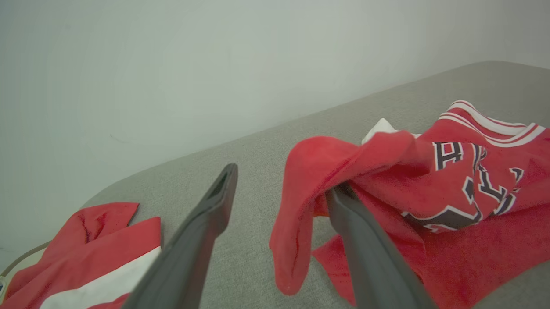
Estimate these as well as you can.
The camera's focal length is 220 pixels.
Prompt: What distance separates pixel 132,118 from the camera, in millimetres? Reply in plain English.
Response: The estimated depth of pixel 132,118 from the camera is 465 mm.

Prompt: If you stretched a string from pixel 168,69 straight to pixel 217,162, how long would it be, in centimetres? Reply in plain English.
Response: distance from pixel 168,69 to pixel 217,162 is roughly 25.3 cm

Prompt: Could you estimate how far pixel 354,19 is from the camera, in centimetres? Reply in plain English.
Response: The camera is separated from pixel 354,19 by 51.3 cm.

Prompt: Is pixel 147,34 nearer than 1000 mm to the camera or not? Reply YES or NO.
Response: YES

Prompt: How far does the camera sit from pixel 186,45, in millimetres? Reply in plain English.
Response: Pixel 186,45 has a depth from the camera of 431 mm.

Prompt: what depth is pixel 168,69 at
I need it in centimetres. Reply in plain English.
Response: From the lens, pixel 168,69 is about 44.2 cm away.

